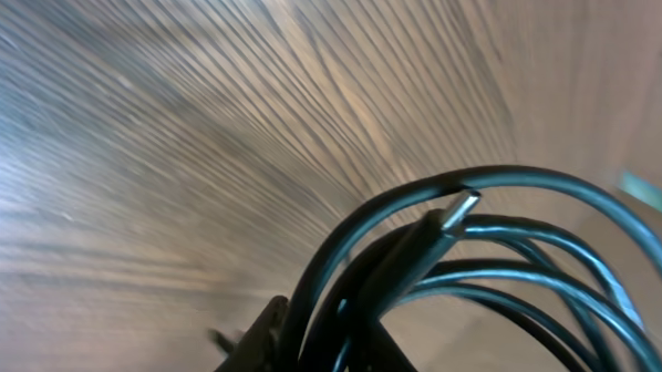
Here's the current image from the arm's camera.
- Pixel (286,59) closer than 36cm to the lens? (yes/no)
= yes
- If I'm looking through this camera, how far away is pixel (351,209), in cm? Digits only.
= 32.0
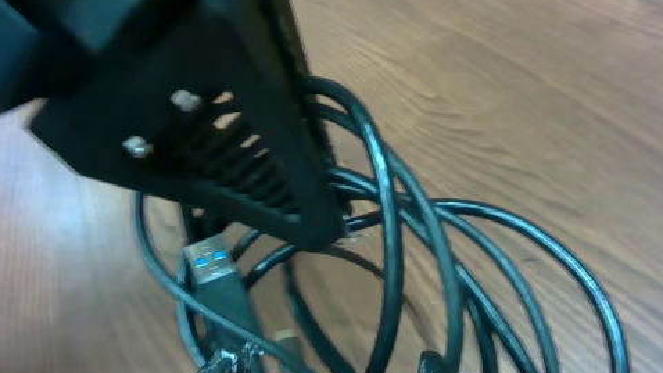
- Pixel (648,86) closer than 60cm to the lens? (yes/no)
= yes
- If I'm looking through this camera, how far away is pixel (232,175), in cm? Digits only.
= 13.3
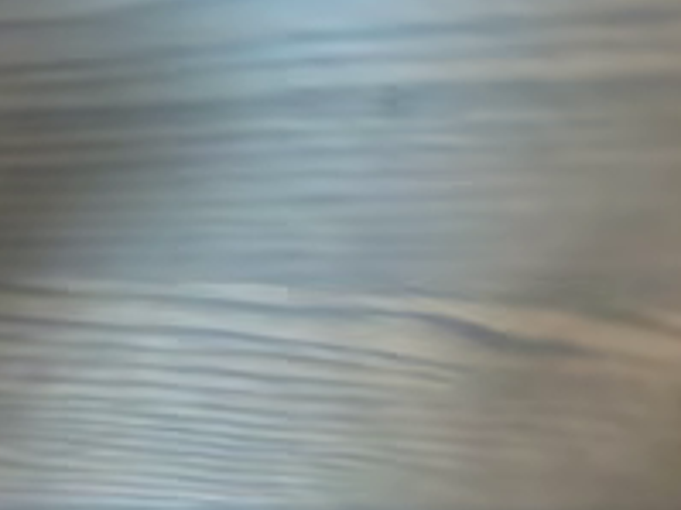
- Pixel (662,504) closer than 60cm to the lens? (yes/no)
= yes
- If I'm looking through this camera, how far away is pixel (436,248), in cm? Digits only.
= 35.4
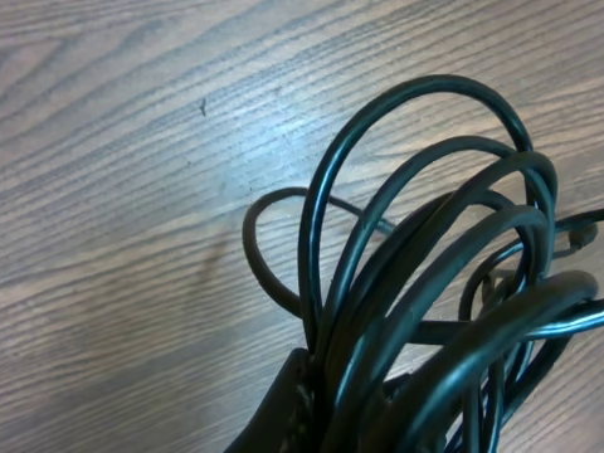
- Pixel (0,120) closer than 20cm to the lens? (yes/no)
= no
- If I'm looking through this camera, how far away is pixel (149,204), in cm? Digits only.
= 25.1
